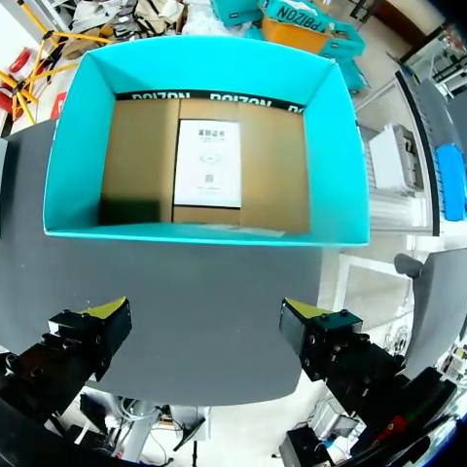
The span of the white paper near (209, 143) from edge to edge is 4.4 in.
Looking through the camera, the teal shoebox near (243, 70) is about 10.0 in away.
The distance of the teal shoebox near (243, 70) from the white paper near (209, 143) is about 5.8 in.
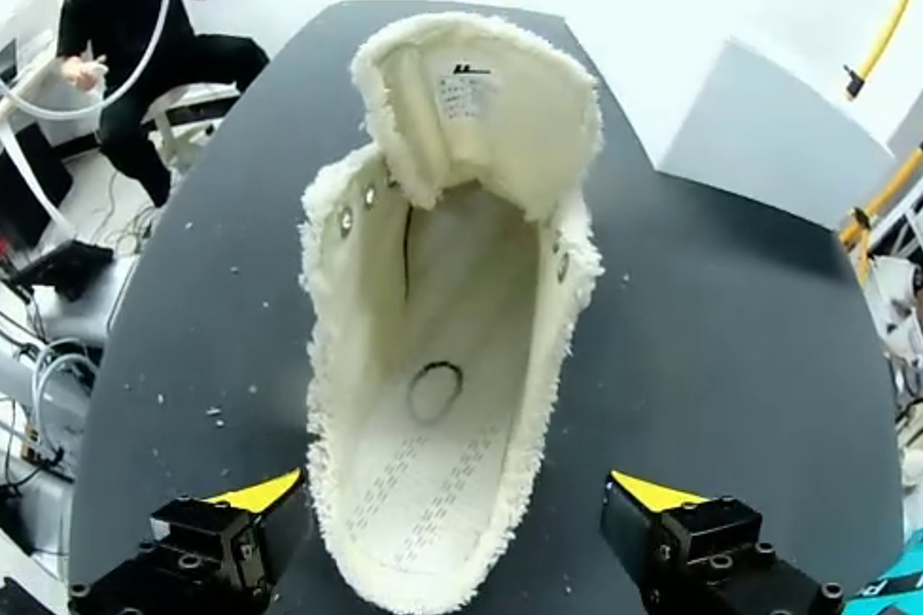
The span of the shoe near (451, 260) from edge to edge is 3.0 in.
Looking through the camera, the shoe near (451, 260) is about 8.3 in away.
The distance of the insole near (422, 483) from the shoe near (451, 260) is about 4.5 in.
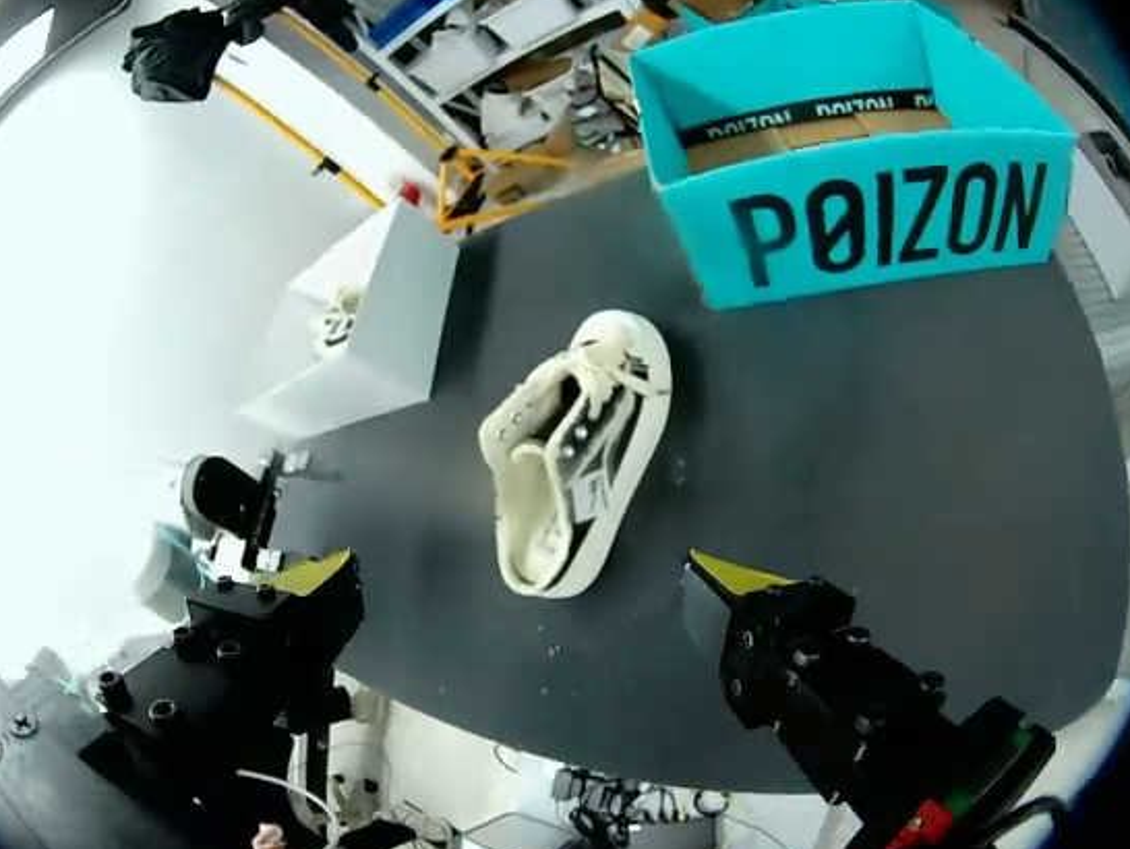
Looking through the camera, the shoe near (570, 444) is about 12.3 in away.
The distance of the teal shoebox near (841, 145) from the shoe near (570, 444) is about 11.3 in.
